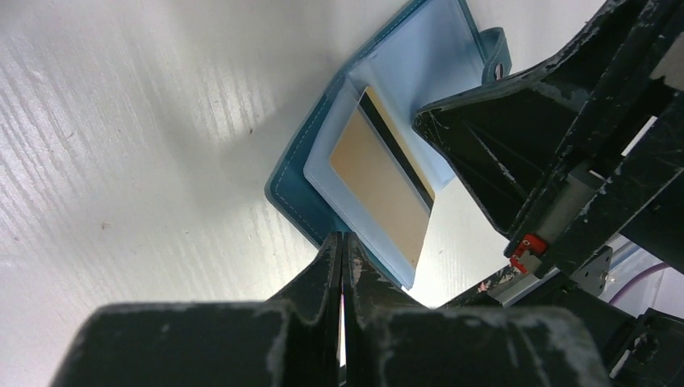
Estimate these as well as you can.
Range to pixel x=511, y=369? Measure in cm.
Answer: 3.0 centimeters
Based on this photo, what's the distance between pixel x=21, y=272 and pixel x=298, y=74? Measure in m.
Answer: 0.133 meters
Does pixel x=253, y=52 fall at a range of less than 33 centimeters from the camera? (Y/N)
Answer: Y
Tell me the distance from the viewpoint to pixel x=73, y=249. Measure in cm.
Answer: 13.5 centimeters
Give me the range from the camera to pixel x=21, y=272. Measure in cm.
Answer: 12.9 centimeters
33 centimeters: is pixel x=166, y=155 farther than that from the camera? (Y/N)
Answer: N
